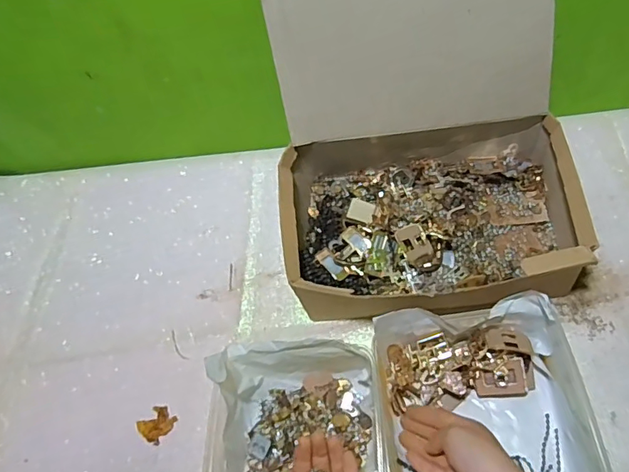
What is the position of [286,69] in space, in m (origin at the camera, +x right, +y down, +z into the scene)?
(-0.028, -0.191, 0.537)

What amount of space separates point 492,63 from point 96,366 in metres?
0.578

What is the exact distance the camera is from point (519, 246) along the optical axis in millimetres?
566

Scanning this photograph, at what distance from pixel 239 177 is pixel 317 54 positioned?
24.5cm

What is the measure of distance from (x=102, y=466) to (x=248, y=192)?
1.130 ft

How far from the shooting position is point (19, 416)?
631mm

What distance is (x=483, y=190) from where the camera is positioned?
0.606 metres

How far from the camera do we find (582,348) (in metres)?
0.507

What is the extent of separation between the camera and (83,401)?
2.022ft

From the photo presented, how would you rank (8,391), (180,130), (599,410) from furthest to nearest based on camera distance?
(180,130) > (8,391) > (599,410)

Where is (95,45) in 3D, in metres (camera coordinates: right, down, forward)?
(-0.247, -0.225, 0.587)

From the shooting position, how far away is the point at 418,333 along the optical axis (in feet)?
1.682

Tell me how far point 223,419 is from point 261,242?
0.226 metres

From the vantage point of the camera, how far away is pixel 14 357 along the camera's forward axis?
0.662 m

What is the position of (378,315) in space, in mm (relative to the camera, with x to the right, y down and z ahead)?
(68, 77, 491)

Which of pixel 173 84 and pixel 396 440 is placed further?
pixel 173 84

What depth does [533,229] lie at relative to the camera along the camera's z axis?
57.3 centimetres

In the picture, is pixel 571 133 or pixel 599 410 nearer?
pixel 599 410

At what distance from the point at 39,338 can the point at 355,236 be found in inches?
15.91

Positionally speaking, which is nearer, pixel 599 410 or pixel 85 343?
pixel 599 410

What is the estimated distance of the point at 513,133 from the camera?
58.2 centimetres

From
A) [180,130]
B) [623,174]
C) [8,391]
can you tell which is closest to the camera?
[623,174]

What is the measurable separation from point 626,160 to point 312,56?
0.446 metres
